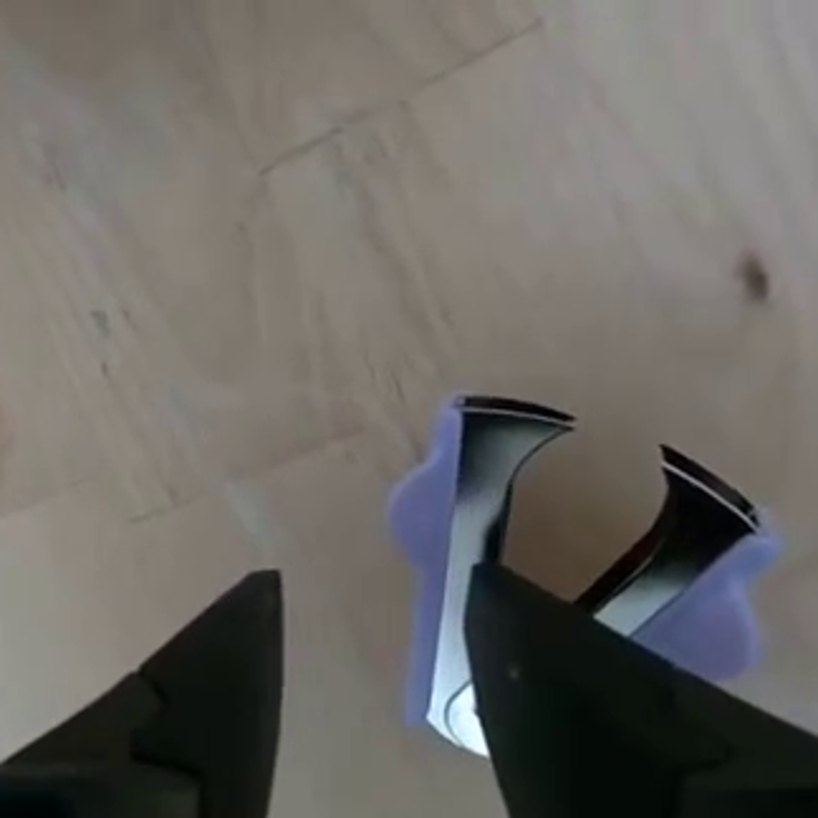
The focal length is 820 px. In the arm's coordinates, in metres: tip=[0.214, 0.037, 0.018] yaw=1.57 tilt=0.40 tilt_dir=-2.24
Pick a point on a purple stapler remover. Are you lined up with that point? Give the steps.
Purple stapler remover: at (670, 597)
Where the gripper would land: (404, 557)
Offset right in the picture ≈ 0.039 m
Offset up in the picture ≈ -0.001 m
Picture right, in the arm's axes = (cos(yaw), sin(yaw)) = (cos(1.57), sin(1.57)) = (0.001, 1.000)
Picture up, in the arm's axes = (-sin(yaw), cos(yaw)) = (-1.000, 0.001)
Move = offset right · picture right + offset up · picture up = 0.039 · (0.001, 1.000) + (-0.001) · (-1.000, 0.001) = (0.001, 0.039) m
Target = tip + move = (0.214, 0.037) + (0.001, 0.039) = (0.215, 0.076) m
Length of the move = √(0.001² + 0.039²) = 0.039 m
Lined up (within 0.02 m)? 0.039 ≥ 0.02, so no
